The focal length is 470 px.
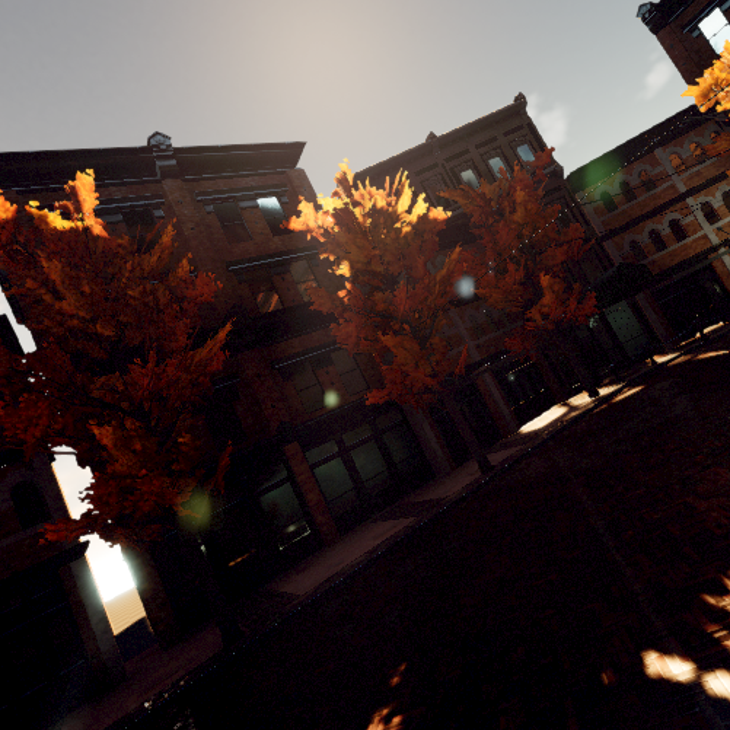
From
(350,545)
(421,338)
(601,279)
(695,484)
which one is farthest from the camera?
(601,279)

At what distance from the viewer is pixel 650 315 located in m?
21.3

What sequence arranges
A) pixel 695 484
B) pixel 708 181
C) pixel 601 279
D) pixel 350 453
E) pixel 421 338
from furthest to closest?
pixel 708 181, pixel 601 279, pixel 350 453, pixel 421 338, pixel 695 484

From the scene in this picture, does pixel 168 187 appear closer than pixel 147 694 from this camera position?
No

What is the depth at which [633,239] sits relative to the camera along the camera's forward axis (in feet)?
71.5

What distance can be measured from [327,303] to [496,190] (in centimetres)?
1027

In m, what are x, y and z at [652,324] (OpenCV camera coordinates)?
(13.66, -1.95, 21.39)

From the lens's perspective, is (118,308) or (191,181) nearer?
(118,308)

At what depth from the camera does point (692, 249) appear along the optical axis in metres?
21.0

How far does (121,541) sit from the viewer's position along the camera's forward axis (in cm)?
1036

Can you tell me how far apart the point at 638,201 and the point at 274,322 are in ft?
60.0

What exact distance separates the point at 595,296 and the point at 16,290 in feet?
61.7

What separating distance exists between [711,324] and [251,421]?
859 inches

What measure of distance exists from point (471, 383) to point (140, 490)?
13.5 m

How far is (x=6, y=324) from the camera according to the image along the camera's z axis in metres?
13.1

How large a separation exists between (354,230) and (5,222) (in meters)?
8.15

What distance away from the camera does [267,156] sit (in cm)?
1917

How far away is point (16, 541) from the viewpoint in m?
11.7

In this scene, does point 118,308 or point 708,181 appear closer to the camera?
point 118,308

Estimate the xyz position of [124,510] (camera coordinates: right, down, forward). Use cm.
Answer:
(-458, 278, 930)

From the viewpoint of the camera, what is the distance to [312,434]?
53.4ft

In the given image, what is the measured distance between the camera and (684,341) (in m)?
21.2

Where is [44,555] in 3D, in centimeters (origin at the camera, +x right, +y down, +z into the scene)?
(-769, 458, 1183)
